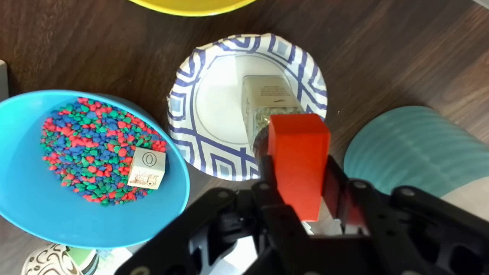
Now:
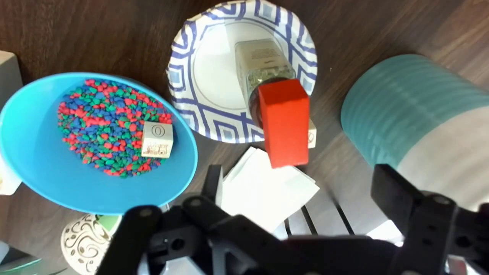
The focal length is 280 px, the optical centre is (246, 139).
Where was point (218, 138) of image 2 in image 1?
[214, 173]
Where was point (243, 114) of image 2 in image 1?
[243, 149]
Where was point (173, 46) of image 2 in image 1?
[178, 73]
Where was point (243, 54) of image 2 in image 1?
[251, 89]
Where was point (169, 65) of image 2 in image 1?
[171, 93]
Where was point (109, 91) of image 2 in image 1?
[102, 111]
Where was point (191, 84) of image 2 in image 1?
[191, 113]
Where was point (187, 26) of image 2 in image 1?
[196, 54]
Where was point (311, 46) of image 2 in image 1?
[323, 88]
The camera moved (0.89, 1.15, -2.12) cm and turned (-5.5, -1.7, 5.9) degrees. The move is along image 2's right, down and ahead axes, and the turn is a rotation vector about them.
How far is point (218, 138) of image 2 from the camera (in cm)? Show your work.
Match in image 1: (214, 173)
Lens distortion: small
With the camera's turn undone = (214, 173) rotated by (5.5, 1.7, -5.9) degrees = (225, 149)
Shift in y = 149 − 138 = 11 px
Pixels from centre = 149 − 139 = 10 px
Depth = (focal length × move down − pixels from centre × move ahead) / shift = (280 × 1.15 − 10 × (-2.12)) / 11 = (322 − (-21.2)) / 11 = 343.2 / 11 = 31.2 cm
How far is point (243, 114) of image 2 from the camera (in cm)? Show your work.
Match in image 1: (243, 149)
Lens distortion: small
With the camera's turn undone = (243, 149) rotated by (5.5, 1.7, -5.9) degrees = (251, 122)
Shift in x = 251 − 243 = 8 px, too small to triangulate
Depth ≈ 34.0 cm
